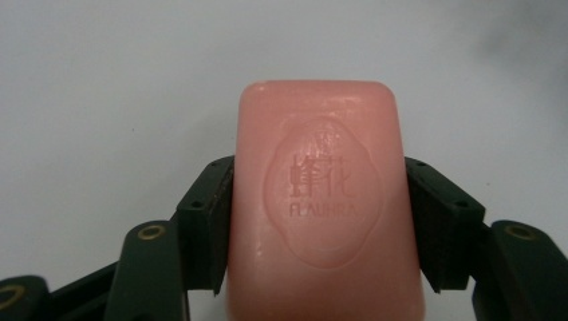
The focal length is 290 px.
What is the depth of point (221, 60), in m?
0.160
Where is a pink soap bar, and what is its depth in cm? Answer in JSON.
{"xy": [324, 258], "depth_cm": 6.9}
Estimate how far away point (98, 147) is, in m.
0.140
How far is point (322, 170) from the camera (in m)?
0.075
